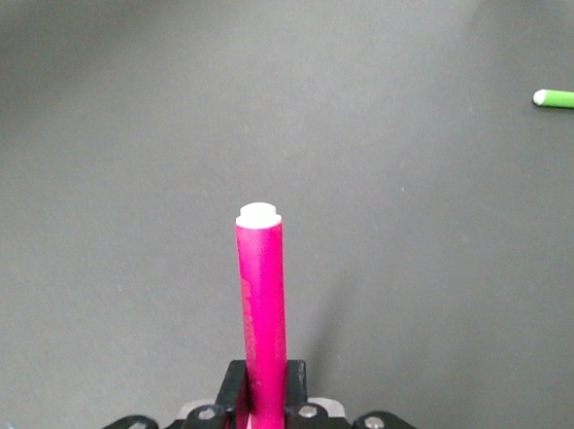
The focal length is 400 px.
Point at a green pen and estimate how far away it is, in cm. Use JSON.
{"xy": [545, 97], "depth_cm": 42.8}
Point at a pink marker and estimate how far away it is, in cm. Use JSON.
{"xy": [260, 221], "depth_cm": 12.1}
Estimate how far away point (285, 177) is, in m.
0.355
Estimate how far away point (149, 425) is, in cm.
11.2
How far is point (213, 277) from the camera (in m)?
0.310
